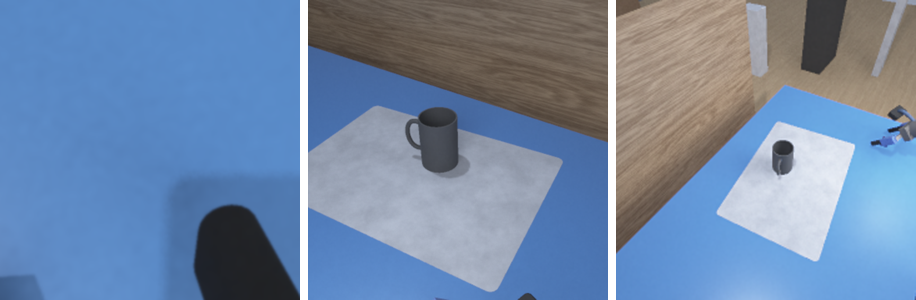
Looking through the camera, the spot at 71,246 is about 128 millimeters away.
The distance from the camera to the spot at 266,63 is 146 millimeters.
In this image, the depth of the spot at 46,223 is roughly 128 millimeters.
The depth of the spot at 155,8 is 144 millimeters.
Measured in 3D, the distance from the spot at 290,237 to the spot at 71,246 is 53 millimeters.
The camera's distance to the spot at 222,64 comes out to 144 millimeters.
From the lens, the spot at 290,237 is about 137 millimeters away.
